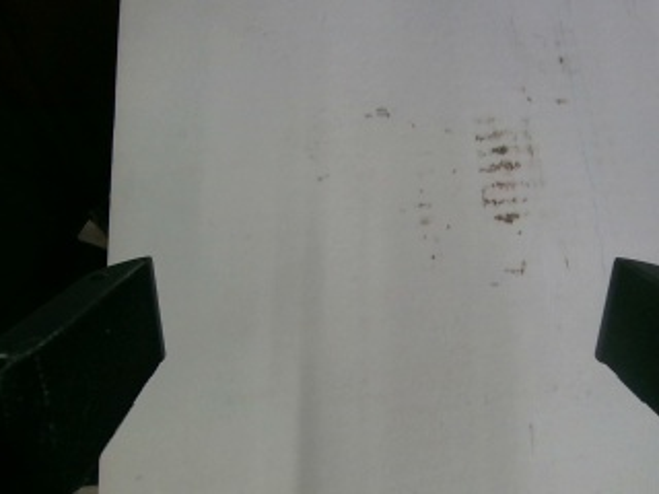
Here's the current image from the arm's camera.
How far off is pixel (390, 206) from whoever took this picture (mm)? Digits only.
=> 273
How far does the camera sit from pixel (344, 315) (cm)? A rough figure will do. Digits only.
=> 26
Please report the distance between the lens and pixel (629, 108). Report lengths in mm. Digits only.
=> 306
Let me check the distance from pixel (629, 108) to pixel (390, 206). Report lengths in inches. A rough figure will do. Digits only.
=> 7
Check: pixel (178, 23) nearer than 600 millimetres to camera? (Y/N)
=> Y
